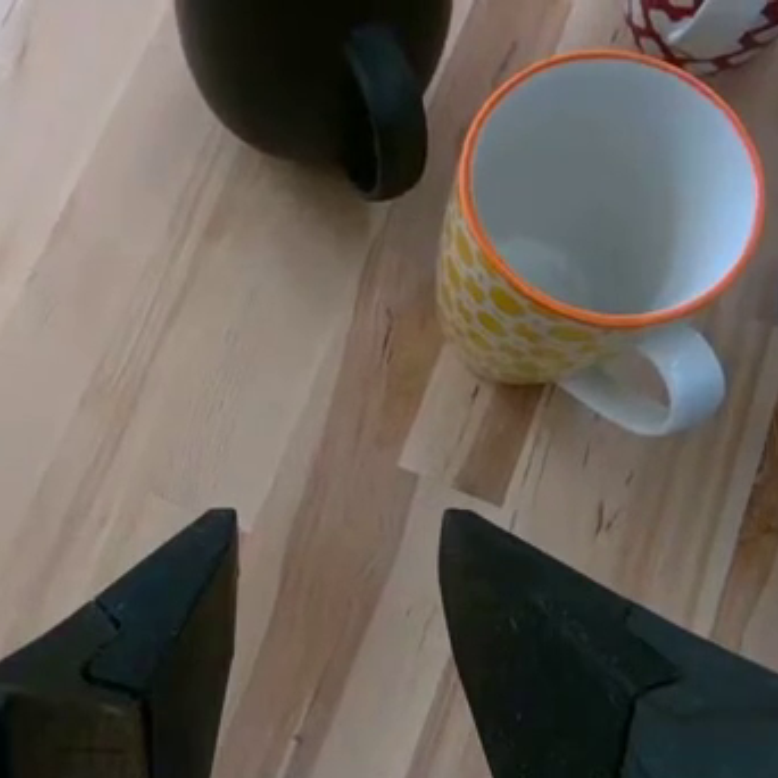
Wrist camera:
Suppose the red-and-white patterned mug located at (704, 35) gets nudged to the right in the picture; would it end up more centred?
no
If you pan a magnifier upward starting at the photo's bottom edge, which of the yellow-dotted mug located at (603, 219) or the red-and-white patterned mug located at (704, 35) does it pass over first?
the yellow-dotted mug
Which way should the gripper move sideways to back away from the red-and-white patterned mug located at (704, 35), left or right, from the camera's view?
left
